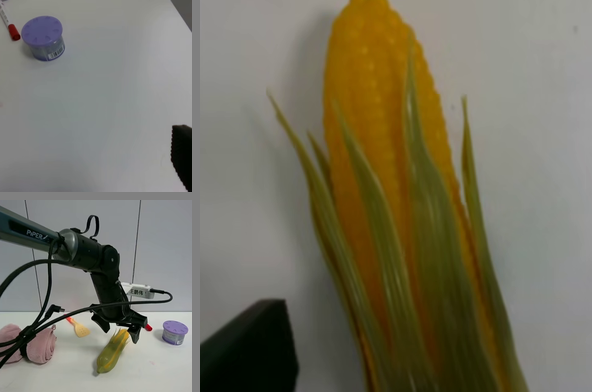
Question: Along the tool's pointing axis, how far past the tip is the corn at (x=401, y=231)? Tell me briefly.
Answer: About 20 mm, forward only.

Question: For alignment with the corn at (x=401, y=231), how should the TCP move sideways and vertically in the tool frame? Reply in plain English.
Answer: 19 mm left and 13 mm up to line up with the corn at (x=401, y=231).

